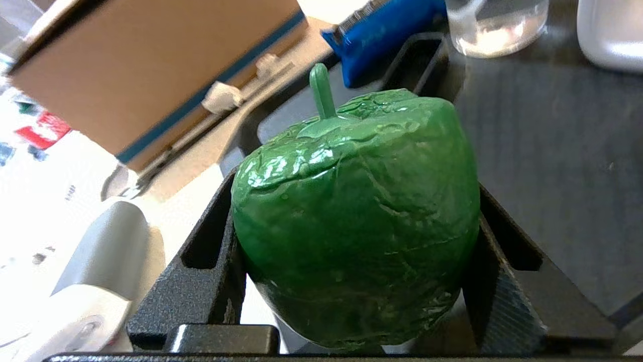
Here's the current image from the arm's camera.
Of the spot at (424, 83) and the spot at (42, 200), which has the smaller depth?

the spot at (424, 83)

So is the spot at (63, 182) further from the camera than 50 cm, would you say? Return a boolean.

false

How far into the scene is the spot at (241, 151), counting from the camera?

28.8 cm

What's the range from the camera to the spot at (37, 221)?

33.2 cm

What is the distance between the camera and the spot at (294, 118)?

31.3 cm

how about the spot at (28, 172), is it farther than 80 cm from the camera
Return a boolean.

false

